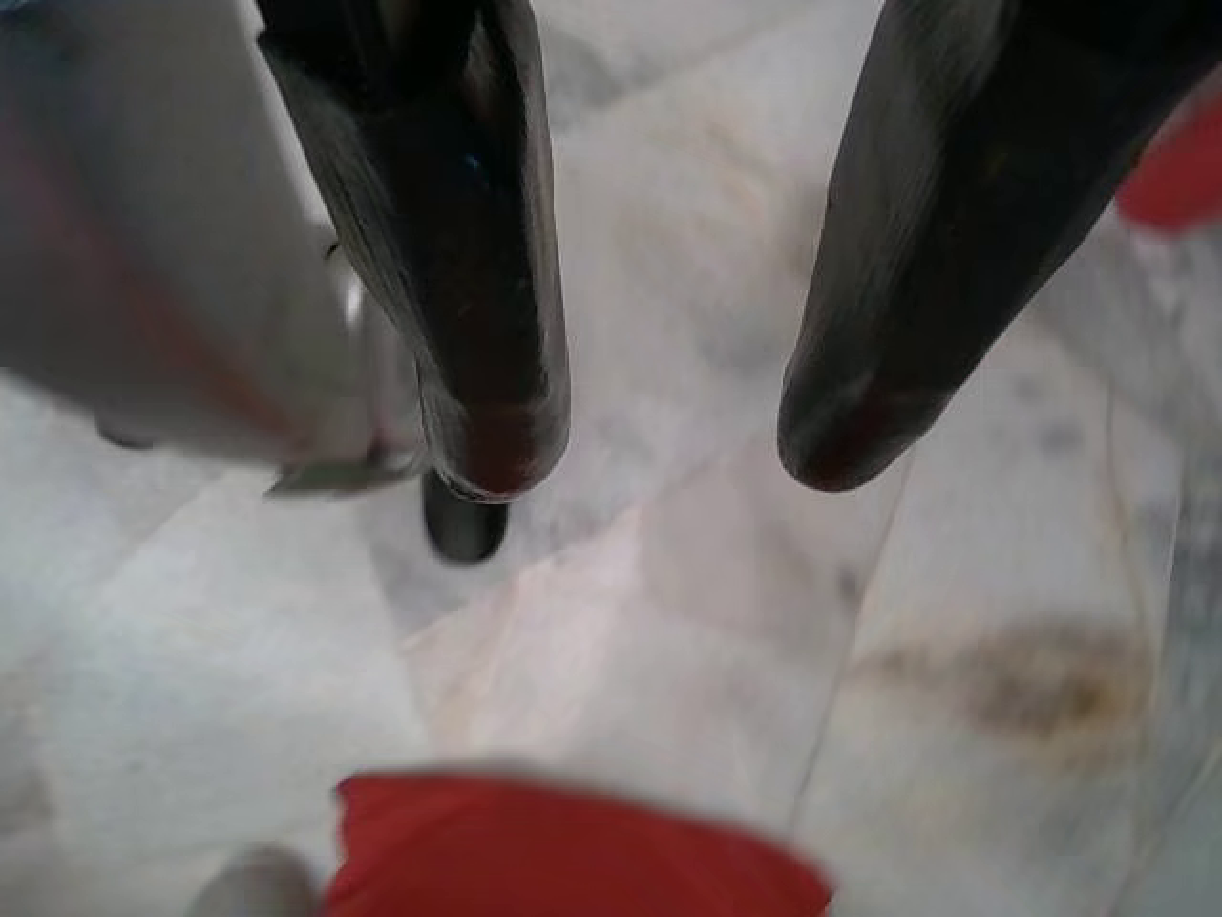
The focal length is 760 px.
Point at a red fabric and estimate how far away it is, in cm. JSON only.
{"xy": [440, 845], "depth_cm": 49.4}
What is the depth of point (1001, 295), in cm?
6.2
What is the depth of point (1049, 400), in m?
0.644
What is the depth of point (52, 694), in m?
0.582
